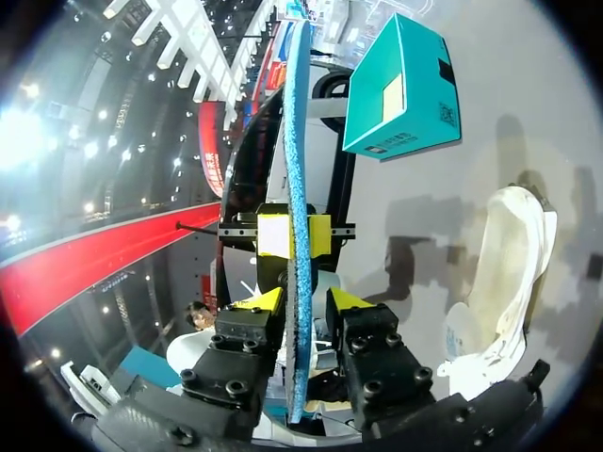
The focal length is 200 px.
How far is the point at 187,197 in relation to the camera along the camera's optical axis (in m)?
5.73

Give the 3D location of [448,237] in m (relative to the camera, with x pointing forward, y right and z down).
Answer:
(0.306, 0.267, 0.039)

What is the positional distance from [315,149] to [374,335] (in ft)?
8.74

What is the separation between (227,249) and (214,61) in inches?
270.63

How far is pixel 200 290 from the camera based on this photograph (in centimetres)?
595.3

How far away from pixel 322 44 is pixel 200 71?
4128 millimetres

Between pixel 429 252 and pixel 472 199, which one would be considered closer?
pixel 472 199

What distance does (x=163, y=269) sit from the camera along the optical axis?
5.17 m

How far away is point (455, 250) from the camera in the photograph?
281mm

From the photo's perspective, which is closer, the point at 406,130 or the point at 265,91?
the point at 406,130

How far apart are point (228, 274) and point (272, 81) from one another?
245.30 inches

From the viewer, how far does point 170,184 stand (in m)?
5.05

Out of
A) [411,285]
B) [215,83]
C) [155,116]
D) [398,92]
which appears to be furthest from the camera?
[215,83]

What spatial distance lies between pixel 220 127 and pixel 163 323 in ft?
22.86

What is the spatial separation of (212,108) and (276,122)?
4.71 metres

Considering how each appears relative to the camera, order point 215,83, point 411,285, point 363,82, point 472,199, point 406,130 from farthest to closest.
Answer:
point 215,83 > point 363,82 > point 411,285 > point 406,130 > point 472,199

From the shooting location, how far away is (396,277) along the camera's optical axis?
1.505 feet

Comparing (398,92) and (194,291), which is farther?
(194,291)

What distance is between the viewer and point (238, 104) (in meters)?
5.62

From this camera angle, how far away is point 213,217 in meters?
6.62

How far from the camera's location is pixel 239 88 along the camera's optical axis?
553.0cm

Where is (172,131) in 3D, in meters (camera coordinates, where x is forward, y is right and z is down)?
(4.718, -4.058, -2.612)

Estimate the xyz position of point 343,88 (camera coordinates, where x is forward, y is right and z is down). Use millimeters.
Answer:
(2426, 540, -1860)
